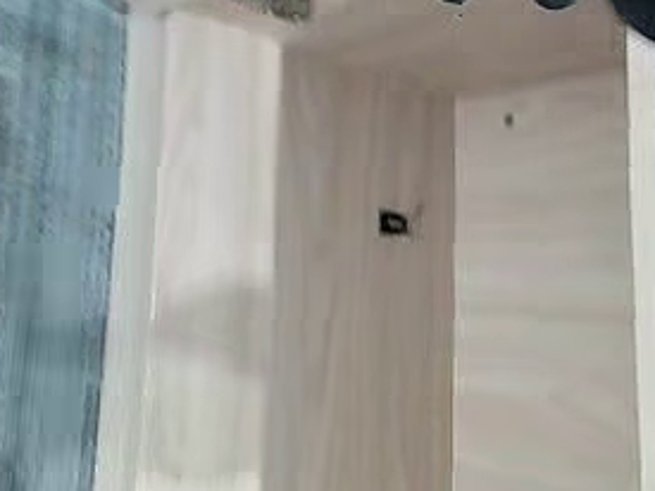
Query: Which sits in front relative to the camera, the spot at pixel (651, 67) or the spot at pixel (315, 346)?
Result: Should be the spot at pixel (651, 67).
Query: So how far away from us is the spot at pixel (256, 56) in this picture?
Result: Roughly 612 mm.
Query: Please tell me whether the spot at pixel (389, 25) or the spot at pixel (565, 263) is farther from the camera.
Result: The spot at pixel (565, 263) is further away.
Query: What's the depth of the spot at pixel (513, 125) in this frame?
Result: Around 692 mm.
